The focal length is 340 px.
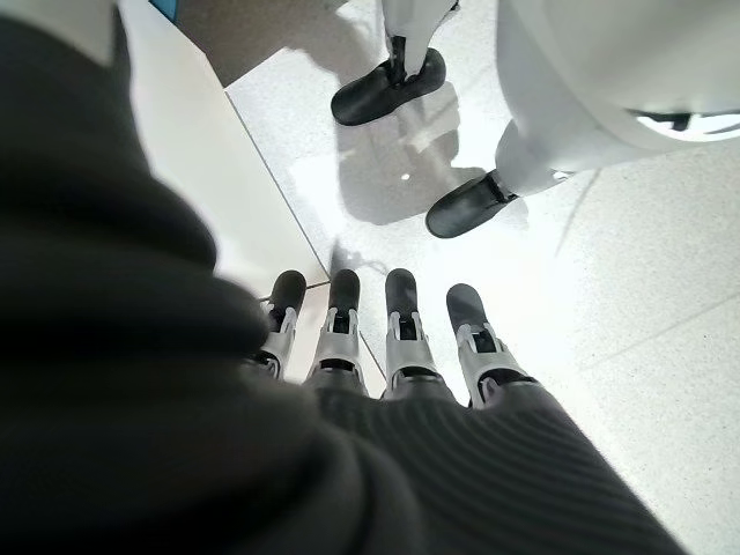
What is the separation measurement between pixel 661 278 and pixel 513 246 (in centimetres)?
20.5

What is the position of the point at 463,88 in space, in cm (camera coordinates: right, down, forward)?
(19.0, -29.8, 53.0)

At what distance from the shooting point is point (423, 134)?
0.54 metres

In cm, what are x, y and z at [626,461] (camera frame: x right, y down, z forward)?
(42.5, 26.9, 50.3)

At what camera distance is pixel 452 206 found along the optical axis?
49.7 centimetres

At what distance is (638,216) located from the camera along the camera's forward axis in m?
0.49

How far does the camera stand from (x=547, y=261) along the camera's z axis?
51.3 cm

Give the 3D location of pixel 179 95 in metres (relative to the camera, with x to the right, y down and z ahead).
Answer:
(-0.172, -0.199, 0.366)

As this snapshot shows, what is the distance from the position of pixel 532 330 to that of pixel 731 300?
0.27 meters

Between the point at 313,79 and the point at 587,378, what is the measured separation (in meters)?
0.64

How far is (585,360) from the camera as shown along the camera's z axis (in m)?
0.51

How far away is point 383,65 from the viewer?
0.50 meters

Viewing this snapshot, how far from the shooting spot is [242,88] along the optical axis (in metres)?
0.59

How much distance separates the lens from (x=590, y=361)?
508 millimetres

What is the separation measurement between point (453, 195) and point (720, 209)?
0.37 metres

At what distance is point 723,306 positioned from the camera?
0.47 metres

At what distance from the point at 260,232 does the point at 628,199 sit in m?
0.52

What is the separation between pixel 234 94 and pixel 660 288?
28.80 inches
